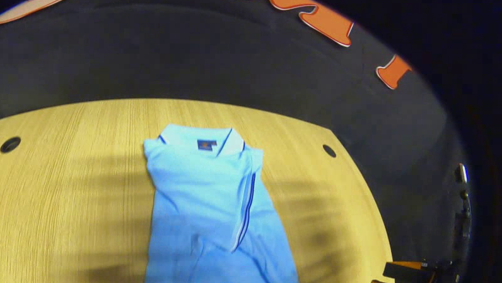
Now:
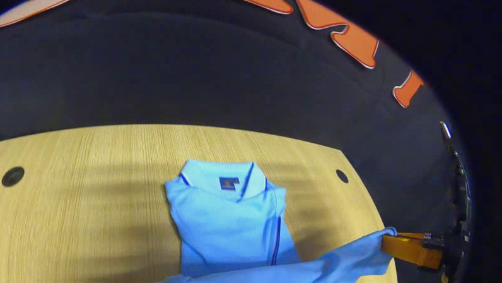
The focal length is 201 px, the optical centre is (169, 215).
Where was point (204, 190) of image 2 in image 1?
[180, 147]
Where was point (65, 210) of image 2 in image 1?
[54, 168]
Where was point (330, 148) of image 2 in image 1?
[318, 125]
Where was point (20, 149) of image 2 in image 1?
[18, 123]
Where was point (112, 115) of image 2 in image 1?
[102, 89]
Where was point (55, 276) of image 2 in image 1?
[37, 224]
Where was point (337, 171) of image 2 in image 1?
[324, 146]
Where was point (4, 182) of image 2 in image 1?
[2, 150]
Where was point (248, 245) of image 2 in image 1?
[221, 197]
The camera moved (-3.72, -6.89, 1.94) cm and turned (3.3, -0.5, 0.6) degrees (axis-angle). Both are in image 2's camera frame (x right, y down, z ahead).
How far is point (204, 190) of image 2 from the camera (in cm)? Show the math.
Same point in image 1: (180, 147)
Lens distortion: too large to triangulate
Depth ≈ 34.1 cm
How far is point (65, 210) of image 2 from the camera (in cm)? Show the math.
Same point in image 1: (54, 168)
Lens distortion: too large to triangulate
Depth ≈ 30.8 cm
